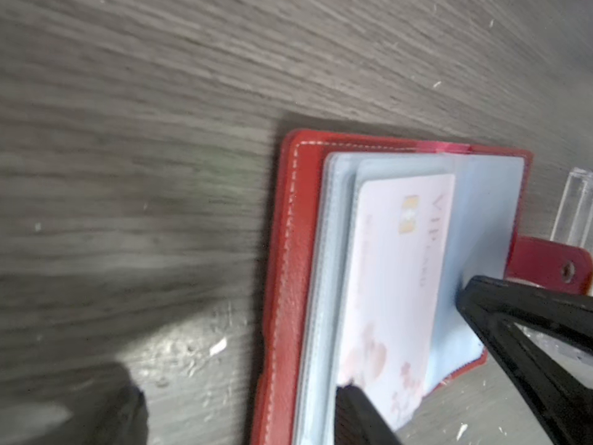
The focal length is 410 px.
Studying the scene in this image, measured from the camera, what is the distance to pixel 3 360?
70 mm

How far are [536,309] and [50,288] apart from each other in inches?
6.30

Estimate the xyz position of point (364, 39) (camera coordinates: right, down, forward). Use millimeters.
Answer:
(19, -49, 119)

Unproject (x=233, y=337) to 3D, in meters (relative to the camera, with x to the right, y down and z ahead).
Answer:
(-0.017, 0.028, 0.110)

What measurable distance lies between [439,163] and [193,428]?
105 millimetres

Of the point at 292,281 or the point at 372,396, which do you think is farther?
the point at 372,396

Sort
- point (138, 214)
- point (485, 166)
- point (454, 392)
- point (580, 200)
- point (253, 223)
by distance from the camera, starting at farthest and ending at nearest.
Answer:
point (580, 200) → point (454, 392) → point (485, 166) → point (253, 223) → point (138, 214)

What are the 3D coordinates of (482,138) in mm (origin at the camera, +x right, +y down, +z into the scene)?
(75, -34, 185)

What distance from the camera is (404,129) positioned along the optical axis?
14.4 cm

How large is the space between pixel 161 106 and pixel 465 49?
124 mm

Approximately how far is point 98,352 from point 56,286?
1.8 cm

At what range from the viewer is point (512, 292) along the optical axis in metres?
0.171

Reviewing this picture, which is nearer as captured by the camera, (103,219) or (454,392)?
(103,219)

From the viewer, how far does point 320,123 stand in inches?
4.52

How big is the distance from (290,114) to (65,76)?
56 mm

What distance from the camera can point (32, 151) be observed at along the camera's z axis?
65mm

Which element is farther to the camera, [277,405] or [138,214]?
[277,405]

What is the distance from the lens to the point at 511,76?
0.628 feet

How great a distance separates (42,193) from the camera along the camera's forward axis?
0.222 ft

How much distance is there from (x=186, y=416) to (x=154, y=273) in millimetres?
39

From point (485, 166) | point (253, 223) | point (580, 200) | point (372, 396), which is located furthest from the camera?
point (580, 200)

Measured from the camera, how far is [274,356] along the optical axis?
11.5 cm

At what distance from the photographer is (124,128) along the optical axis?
0.247 ft
